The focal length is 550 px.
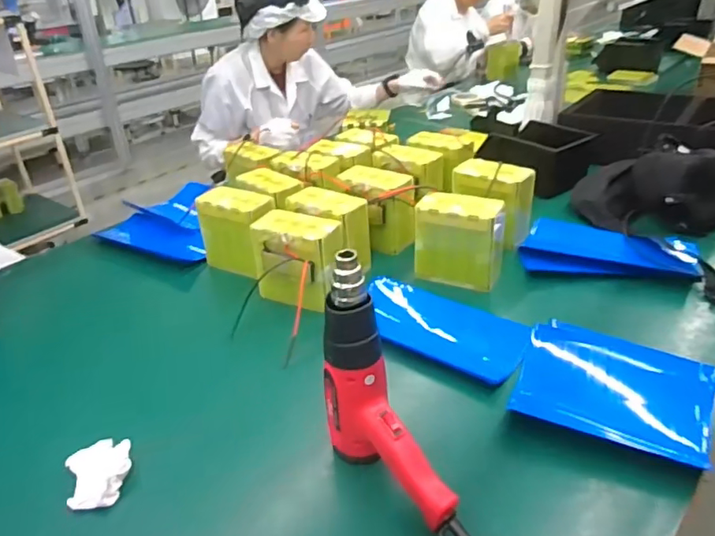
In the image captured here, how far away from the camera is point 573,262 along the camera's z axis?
3.386 feet

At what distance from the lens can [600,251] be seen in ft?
3.40

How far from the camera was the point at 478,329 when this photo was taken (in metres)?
0.88

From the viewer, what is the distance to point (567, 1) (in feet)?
4.50

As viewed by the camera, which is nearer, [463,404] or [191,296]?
[463,404]

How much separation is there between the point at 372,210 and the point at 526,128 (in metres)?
0.61

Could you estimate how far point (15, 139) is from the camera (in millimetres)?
2369

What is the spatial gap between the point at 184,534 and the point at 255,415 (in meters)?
0.17

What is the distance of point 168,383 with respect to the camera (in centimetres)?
79.1

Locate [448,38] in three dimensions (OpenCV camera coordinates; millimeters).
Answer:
(345, -880, 2127)

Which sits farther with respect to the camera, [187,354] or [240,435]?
[187,354]

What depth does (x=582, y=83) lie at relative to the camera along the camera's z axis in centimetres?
212.7

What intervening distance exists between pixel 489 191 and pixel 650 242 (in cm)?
32.9

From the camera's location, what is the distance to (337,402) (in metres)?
0.62

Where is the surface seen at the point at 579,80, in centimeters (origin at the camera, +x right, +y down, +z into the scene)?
(86.0, -73.1, 217.6)

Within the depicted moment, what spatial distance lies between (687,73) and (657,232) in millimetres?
1456

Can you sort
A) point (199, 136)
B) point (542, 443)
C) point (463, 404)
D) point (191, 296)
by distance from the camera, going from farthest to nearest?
point (199, 136) > point (191, 296) > point (463, 404) > point (542, 443)

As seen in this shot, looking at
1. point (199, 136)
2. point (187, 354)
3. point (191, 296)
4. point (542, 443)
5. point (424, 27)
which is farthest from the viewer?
point (424, 27)

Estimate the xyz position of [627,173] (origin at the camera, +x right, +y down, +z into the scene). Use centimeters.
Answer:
(54.8, -19.1, 113.9)

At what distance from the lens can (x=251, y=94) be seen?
1661mm

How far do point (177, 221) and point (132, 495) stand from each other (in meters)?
0.64

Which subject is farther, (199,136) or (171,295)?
(199,136)

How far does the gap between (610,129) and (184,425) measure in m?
1.12
